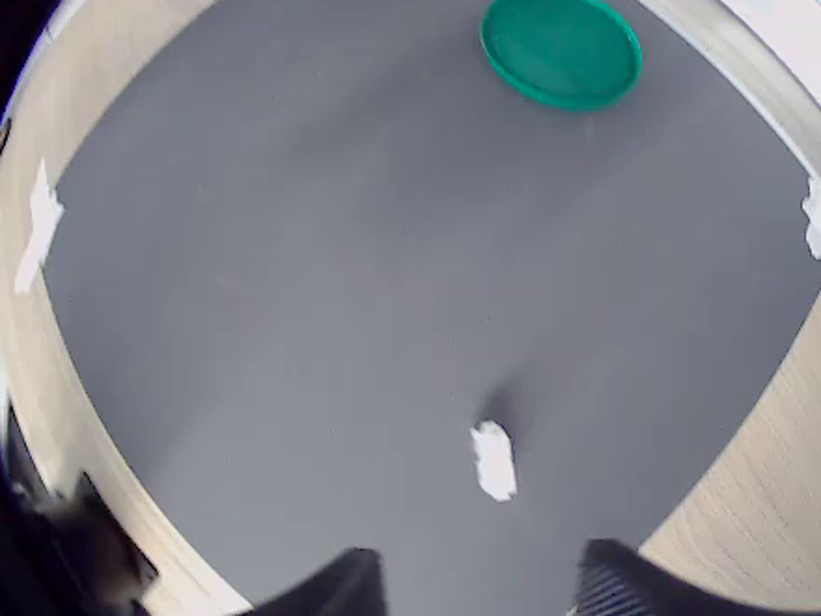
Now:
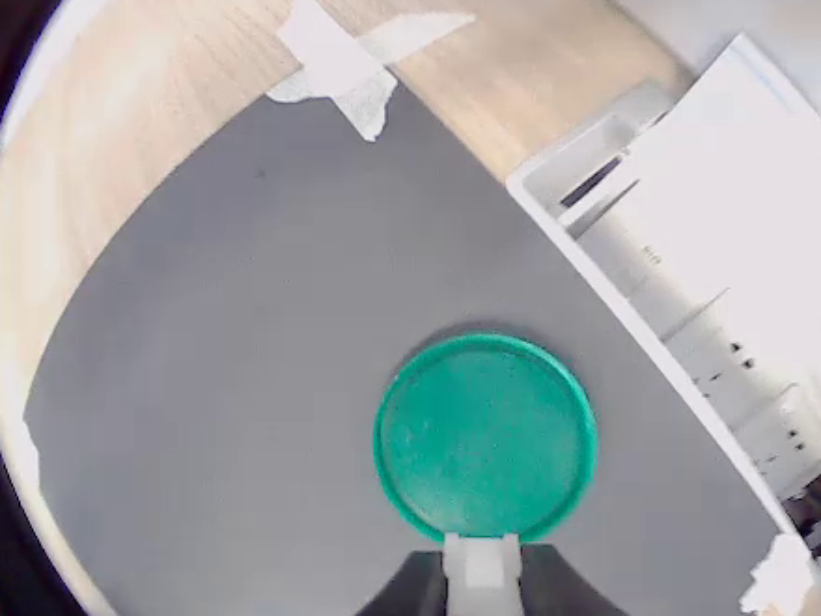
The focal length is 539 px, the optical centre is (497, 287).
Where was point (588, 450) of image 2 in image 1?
[638, 52]
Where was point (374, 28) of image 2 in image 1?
out of view
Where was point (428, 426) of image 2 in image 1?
[521, 32]
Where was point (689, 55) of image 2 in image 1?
out of view
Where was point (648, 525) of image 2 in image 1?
[700, 123]
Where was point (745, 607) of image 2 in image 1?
[813, 251]
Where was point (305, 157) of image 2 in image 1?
out of view
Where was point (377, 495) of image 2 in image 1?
[485, 76]
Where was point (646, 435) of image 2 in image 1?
[676, 60]
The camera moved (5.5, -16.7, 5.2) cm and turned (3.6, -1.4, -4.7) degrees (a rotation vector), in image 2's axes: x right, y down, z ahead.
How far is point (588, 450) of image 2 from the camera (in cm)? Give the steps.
Same point in image 1: (638, 52)
Lens distortion: too large to triangulate
Estimated depth ≈ 19.8 cm
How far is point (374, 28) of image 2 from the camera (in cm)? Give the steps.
Same point in image 1: out of view, so can't triangulate
Estimated depth ≈ 24.0 cm
